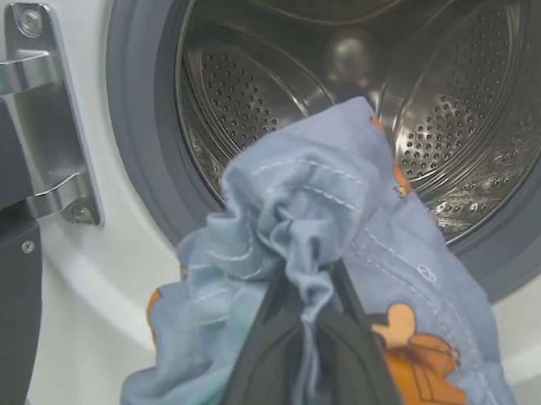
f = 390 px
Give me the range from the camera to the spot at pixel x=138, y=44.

227 mm

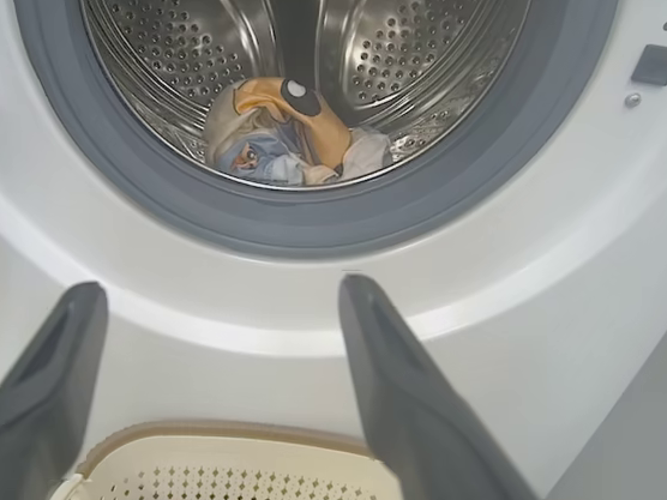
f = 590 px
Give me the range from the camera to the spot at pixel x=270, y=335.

449 mm

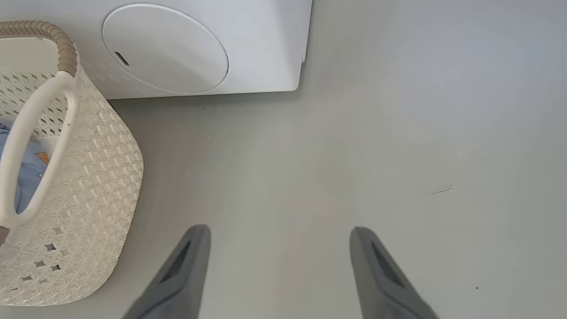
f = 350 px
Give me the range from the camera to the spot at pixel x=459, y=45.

343 mm

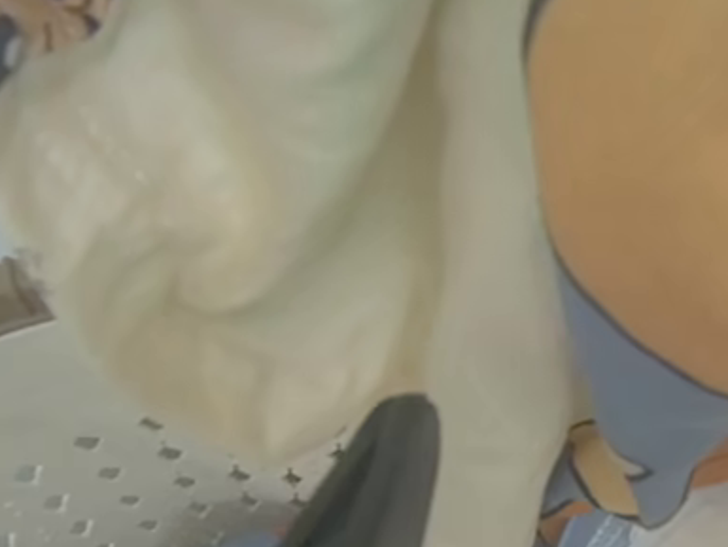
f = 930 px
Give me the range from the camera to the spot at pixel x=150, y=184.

122 mm

